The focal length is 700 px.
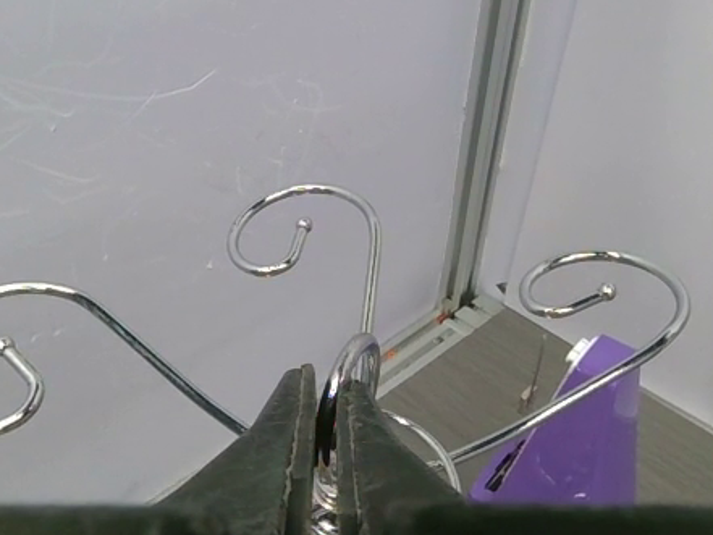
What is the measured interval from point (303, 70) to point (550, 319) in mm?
375

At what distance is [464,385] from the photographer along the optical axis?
0.64 metres

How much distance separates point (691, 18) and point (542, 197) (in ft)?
0.66

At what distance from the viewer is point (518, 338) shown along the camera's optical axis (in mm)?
698

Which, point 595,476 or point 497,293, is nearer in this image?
point 595,476

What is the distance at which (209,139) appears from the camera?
0.46 meters

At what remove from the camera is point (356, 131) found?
0.56 m

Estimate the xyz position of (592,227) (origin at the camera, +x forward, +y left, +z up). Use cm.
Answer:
(64.2, -21.3, 3.6)

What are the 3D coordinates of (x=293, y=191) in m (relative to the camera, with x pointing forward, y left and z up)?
(0.520, 0.047, 0.055)

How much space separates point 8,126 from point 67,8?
6.7 centimetres

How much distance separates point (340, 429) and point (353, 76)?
44.9 centimetres

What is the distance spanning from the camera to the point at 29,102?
0.36 meters

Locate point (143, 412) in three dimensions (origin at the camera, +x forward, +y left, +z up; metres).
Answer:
(0.529, 0.165, -0.112)

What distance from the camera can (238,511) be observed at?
0.08m

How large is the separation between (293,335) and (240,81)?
0.25m

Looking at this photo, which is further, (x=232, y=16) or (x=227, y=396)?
(x=227, y=396)

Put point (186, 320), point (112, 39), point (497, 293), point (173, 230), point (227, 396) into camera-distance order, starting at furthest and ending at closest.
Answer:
point (497, 293), point (227, 396), point (186, 320), point (173, 230), point (112, 39)

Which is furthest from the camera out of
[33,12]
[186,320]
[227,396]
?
[227,396]

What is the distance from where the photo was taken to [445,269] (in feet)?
2.51

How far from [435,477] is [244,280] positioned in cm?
46.4

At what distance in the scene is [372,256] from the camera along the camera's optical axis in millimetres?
625

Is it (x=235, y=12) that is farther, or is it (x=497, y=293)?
(x=497, y=293)

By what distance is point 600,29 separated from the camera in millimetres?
568
